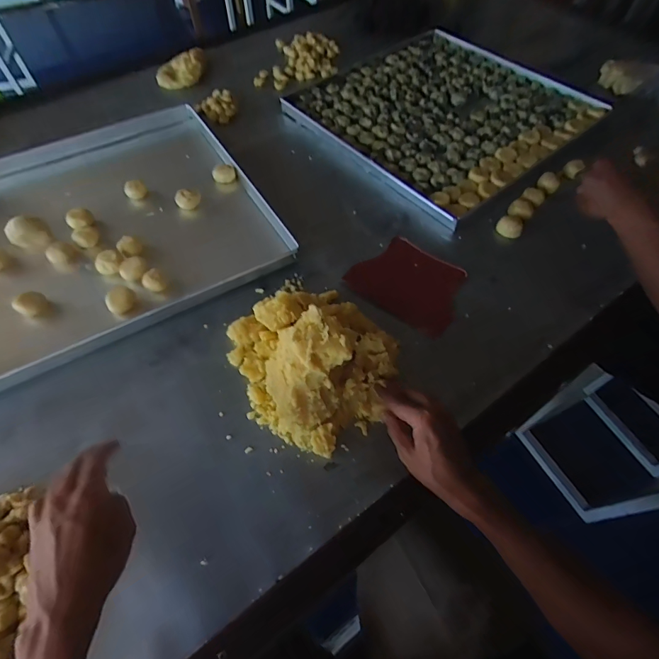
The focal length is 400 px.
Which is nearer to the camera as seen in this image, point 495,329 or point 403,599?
point 403,599

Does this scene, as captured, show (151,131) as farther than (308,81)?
No

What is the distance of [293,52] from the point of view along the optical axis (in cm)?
99.8

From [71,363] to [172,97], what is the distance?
66.6 centimetres

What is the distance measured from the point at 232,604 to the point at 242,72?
3.479 feet

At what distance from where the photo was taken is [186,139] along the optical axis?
2.679 ft

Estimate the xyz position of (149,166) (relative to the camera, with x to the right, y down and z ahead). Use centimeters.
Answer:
(-35.6, -32.2, 78.6)

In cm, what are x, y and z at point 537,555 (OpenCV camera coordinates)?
(20.3, 22.1, 38.8)

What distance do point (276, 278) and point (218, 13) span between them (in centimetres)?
241.7

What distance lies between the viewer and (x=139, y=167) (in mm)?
786

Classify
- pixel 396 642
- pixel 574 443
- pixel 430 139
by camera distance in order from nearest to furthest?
pixel 396 642
pixel 430 139
pixel 574 443

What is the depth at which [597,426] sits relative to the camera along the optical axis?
3.999 ft

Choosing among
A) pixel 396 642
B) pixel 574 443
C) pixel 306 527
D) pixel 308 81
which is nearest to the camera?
pixel 306 527

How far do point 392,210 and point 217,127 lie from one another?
0.443 meters

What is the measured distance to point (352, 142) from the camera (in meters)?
0.780

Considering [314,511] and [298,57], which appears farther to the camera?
[298,57]

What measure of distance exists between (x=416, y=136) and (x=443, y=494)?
0.686 metres

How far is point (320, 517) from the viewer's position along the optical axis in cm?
44.9

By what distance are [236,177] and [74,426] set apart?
1.620 ft

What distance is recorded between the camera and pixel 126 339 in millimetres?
551

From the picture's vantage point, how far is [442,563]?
1.678 feet

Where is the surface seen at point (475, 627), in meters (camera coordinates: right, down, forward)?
(0.167, 0.341, 0.454)

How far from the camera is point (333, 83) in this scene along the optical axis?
3.012 ft
